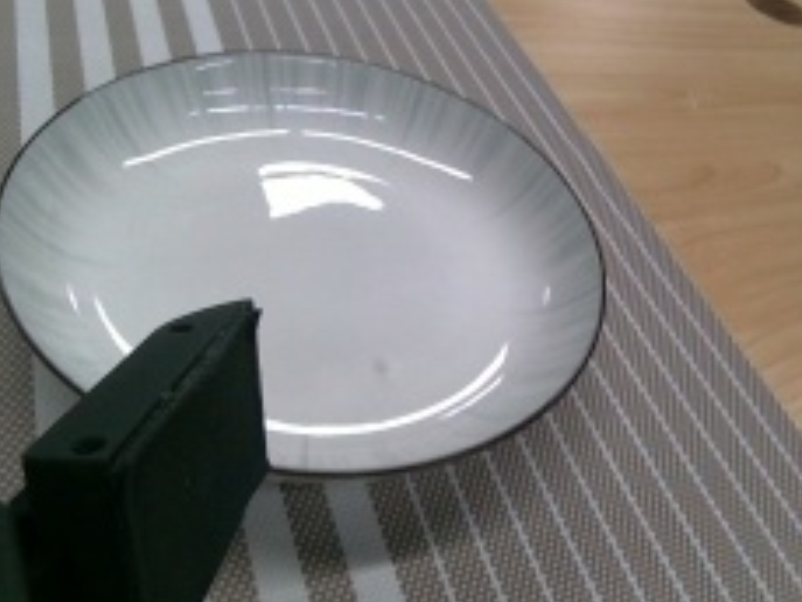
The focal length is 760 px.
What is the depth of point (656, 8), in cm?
47.2
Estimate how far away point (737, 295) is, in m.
0.305
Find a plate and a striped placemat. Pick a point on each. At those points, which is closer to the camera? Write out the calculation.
Plate: at (288, 180), depth ~ 27.6 cm
Striped placemat: at (621, 572), depth ~ 21.2 cm
Compare the depths: 21.2 < 27.6
Closer to the camera: striped placemat
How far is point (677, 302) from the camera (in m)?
0.292
